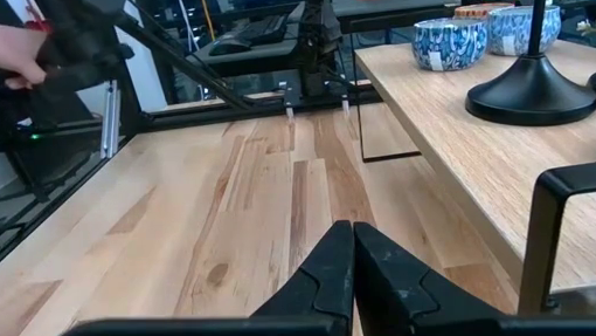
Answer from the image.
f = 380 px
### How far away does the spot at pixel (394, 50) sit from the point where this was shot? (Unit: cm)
It's about 41.7 centimeters away.

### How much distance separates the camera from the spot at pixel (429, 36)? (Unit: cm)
It's roughly 31.0 centimeters from the lens.

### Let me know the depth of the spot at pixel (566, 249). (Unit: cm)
Maybe 10.9 centimeters.

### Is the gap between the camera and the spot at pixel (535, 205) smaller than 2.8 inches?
No

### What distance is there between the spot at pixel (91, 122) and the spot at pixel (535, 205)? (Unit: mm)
Best guess: 875 millimeters.

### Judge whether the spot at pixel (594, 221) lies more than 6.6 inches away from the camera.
No

